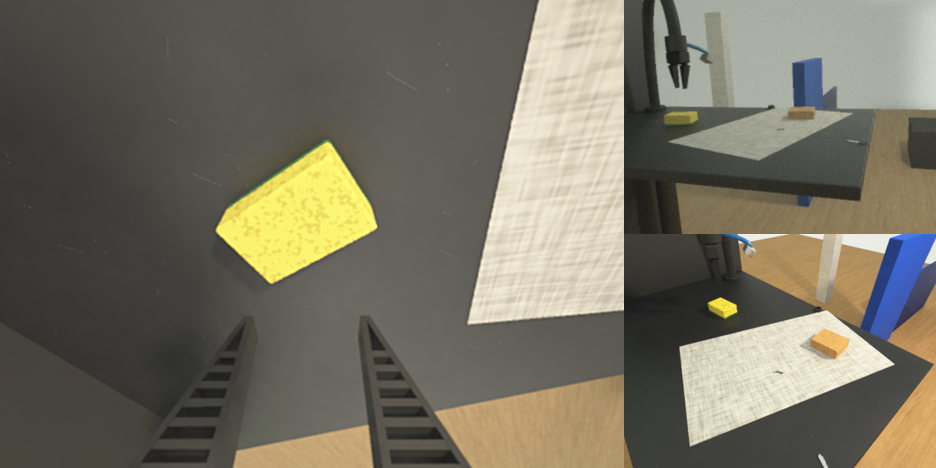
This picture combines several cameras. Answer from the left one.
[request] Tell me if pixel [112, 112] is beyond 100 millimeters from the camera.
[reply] yes
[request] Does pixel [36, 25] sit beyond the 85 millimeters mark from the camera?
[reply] yes
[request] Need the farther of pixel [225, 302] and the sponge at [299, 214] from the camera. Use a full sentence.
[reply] Between pixel [225, 302] and the sponge at [299, 214], the greater distance from the camera belongs to pixel [225, 302].
